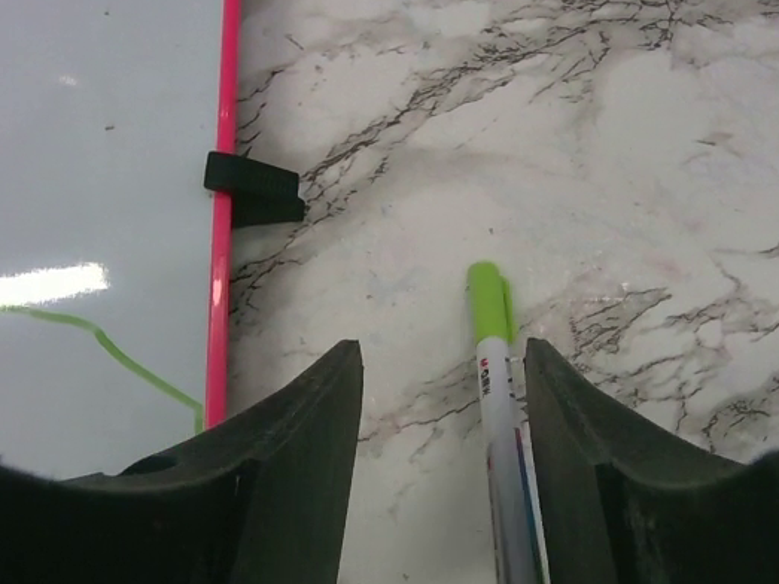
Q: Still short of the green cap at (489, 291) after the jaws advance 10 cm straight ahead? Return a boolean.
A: false
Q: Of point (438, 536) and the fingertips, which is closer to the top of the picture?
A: the fingertips
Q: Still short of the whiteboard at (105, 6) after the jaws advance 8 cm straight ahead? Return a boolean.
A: true
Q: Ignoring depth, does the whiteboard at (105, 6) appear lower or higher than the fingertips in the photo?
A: higher
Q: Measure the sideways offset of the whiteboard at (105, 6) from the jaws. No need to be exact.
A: 0.12 m to the left
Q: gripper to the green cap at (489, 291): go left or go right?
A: right
